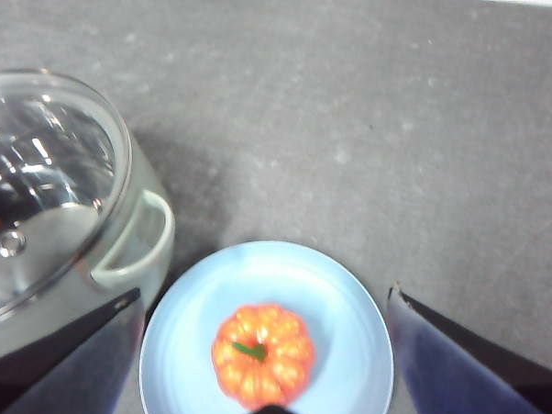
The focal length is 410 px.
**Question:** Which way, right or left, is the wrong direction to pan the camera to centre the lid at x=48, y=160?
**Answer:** Right

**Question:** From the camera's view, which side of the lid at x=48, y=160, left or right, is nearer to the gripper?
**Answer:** Right

